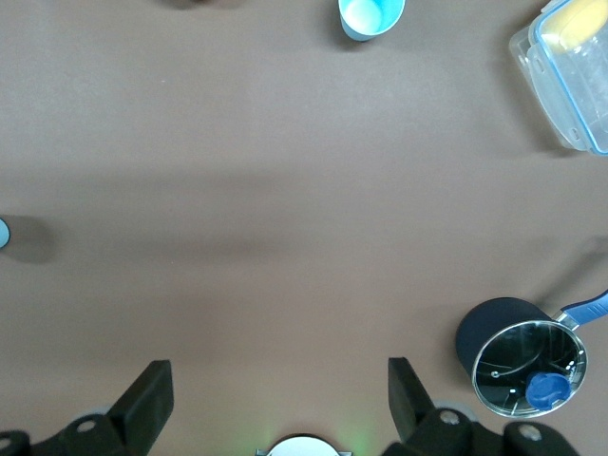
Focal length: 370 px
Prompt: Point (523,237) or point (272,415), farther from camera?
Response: point (272,415)

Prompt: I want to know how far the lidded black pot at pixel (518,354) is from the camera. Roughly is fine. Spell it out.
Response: fifty-nine centimetres

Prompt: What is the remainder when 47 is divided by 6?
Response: It is 5

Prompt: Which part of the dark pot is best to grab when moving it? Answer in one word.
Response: Handle

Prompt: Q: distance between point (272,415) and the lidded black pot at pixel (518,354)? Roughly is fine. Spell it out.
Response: forty-four centimetres

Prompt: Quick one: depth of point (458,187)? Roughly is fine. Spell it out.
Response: fifty-six centimetres

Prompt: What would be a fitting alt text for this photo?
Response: A robot gripper hovers over a plain surface with kitchen items scattered around its edges.

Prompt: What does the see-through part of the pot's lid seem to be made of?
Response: Clear glass or plastic

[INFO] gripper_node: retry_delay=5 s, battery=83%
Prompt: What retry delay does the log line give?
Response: The log line gives a retry delay of 5 s.

